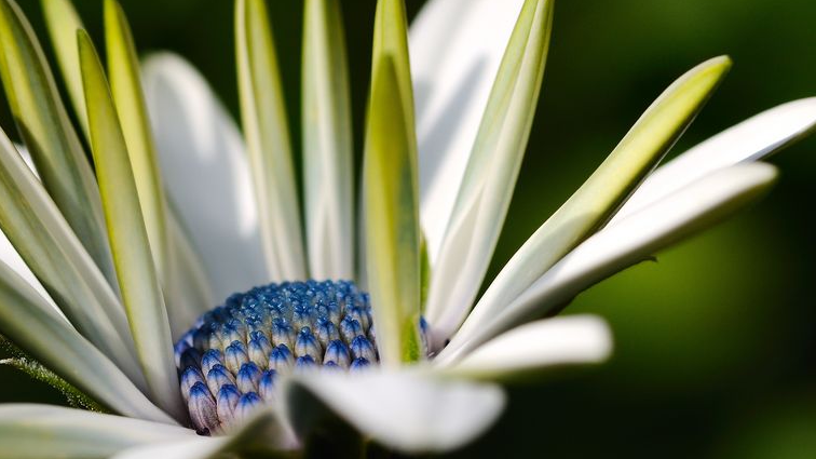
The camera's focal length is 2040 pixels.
> The pointed petal at (x=130, y=238) is how far from the camera? Give it in cm. Number only.
11.2
> What's the range from the camera to the narrow white petal at (x=492, y=164)? Give it in cm. Number only.
11.7
